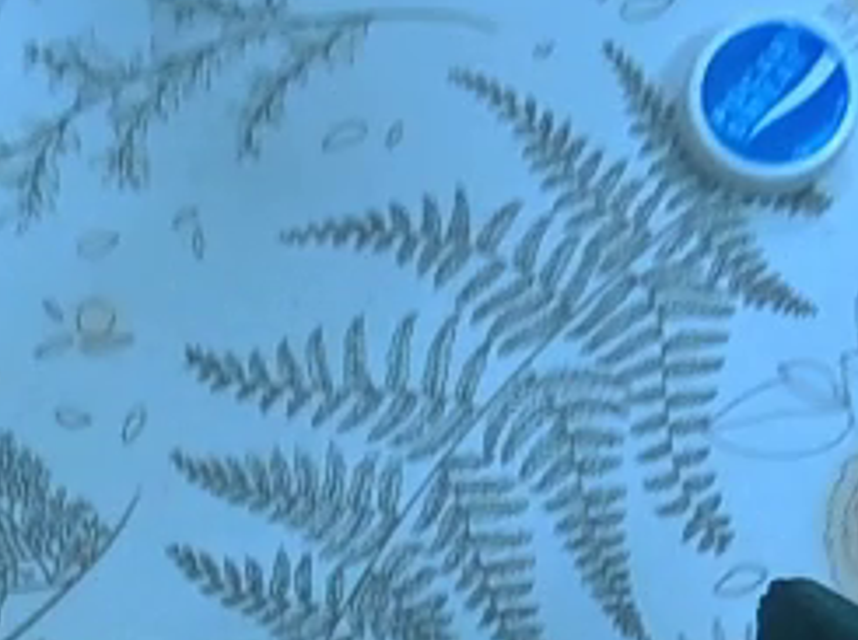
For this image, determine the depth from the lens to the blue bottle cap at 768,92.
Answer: Roughly 23.1 cm from the viewpoint.
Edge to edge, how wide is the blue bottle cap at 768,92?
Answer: Roughly 2.7 cm.
